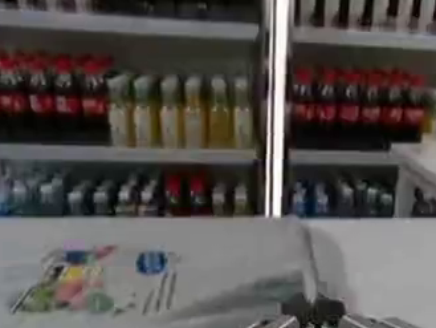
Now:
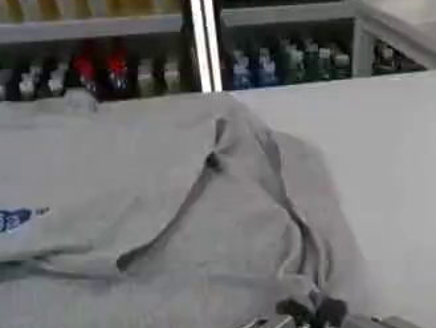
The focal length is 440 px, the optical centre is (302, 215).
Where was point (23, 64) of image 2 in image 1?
[123, 177]
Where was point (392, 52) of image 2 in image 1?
[430, 196]
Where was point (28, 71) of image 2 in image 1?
[127, 183]
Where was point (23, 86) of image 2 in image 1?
[121, 194]
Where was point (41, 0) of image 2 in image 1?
[153, 134]
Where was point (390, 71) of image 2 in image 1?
[425, 212]
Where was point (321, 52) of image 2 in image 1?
[369, 191]
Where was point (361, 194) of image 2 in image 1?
[389, 302]
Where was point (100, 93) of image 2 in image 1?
[180, 207]
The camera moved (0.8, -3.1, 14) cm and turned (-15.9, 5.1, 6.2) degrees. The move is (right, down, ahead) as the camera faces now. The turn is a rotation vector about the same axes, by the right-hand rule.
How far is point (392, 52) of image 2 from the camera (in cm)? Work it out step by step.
Match in image 1: (430, 196)
Lens distortion: small
With the camera's turn undone = (430, 196) rotated by (15.9, -5.1, -6.2) degrees = (385, 58)
Parallax in x = 385 - 392 = -7 px, too small to triangulate
Estimated depth ≈ 129.5 cm
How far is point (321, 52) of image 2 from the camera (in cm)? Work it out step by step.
Match in image 1: (369, 191)
Lens distortion: small
With the camera's turn undone = (369, 191) rotated by (15.9, -5.1, -6.2) degrees = (322, 59)
Parallax in y = 59 - 52 = 7 px, too small to triangulate
Estimated depth ≈ 125.4 cm
